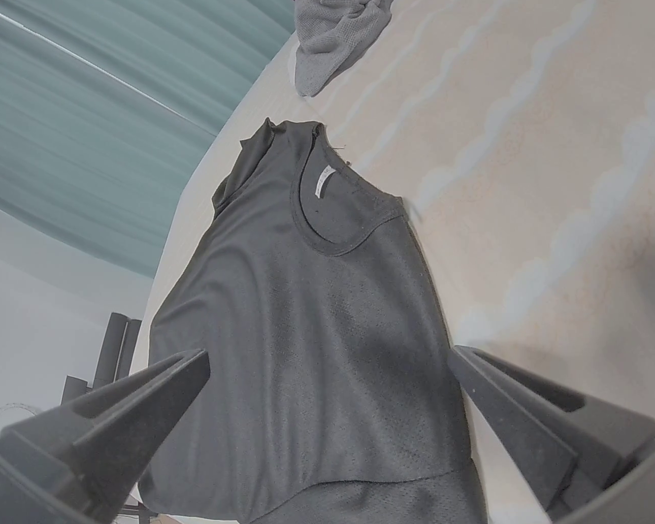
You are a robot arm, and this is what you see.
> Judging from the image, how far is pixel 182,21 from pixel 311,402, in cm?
Straight line: 175.6cm.
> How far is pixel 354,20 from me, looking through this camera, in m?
Looks like 0.249m.
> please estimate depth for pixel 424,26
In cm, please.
Somewhere near 20.0cm.
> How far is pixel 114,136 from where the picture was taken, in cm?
Roughly 131.0cm from the viewpoint.
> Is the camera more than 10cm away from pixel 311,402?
yes
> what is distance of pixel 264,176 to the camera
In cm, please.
It's 35.6cm away.
